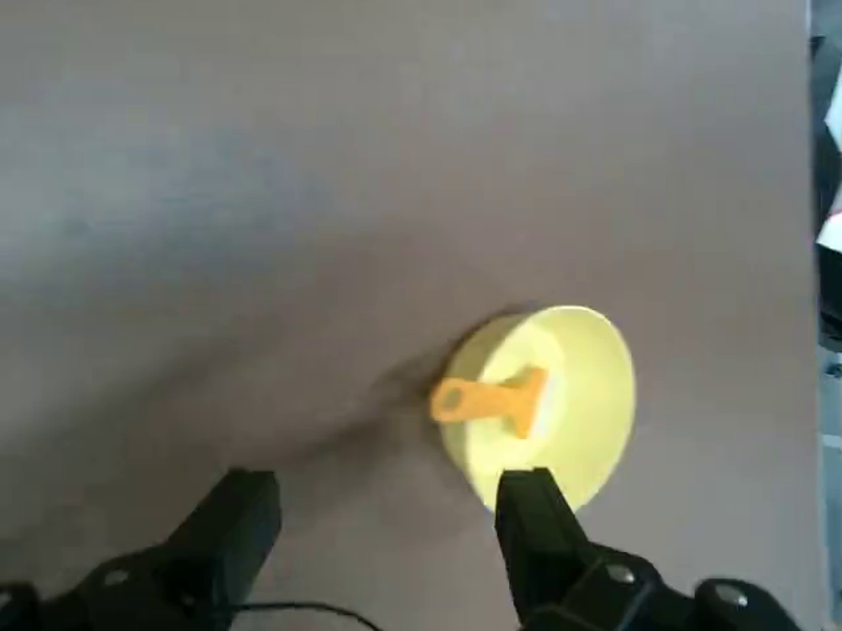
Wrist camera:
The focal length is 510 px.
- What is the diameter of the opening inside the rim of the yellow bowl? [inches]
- About 4 inches.
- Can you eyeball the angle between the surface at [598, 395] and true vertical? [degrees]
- About 21 deg.
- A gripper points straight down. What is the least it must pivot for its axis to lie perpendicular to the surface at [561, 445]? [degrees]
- About 67 deg.
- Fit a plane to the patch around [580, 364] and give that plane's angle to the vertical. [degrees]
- About 21 deg.
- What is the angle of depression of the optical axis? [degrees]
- About 59 deg.
